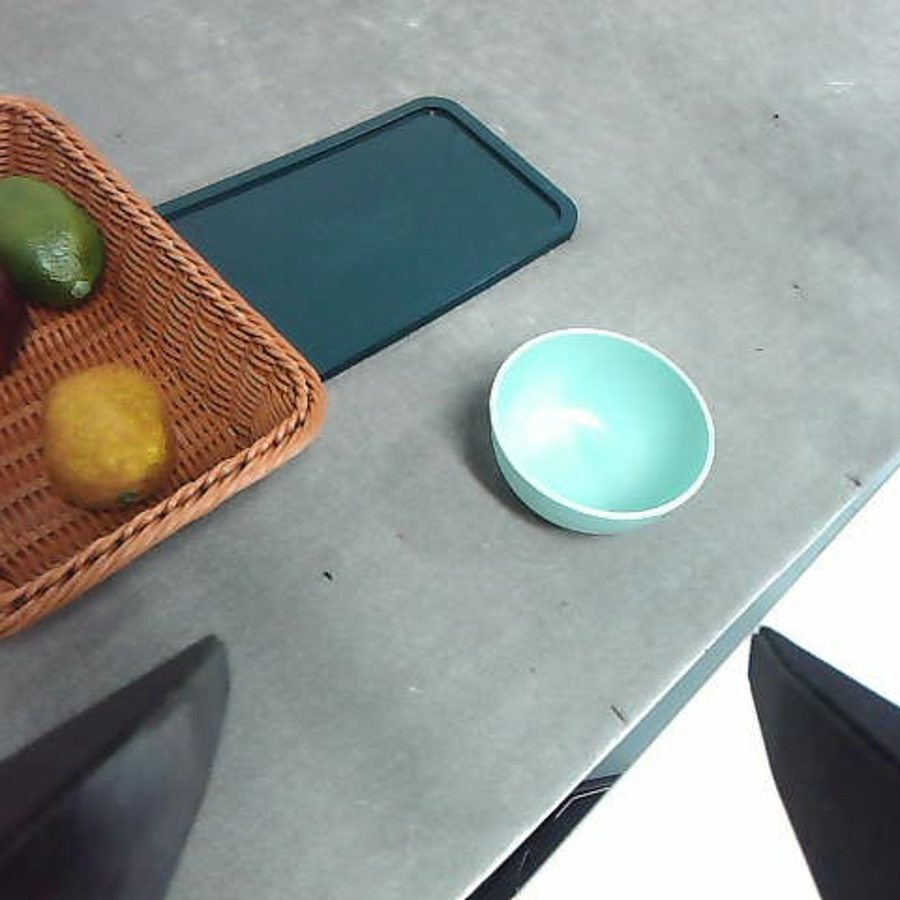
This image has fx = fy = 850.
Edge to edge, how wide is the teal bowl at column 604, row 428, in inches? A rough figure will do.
5 inches.
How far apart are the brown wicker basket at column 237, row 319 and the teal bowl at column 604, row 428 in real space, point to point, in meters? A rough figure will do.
0.21 meters.
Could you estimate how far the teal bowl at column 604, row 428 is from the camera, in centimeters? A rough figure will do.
50 centimeters.
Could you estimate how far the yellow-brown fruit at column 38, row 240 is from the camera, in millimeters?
434 millimeters.
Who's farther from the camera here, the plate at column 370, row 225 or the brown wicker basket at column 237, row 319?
The plate.
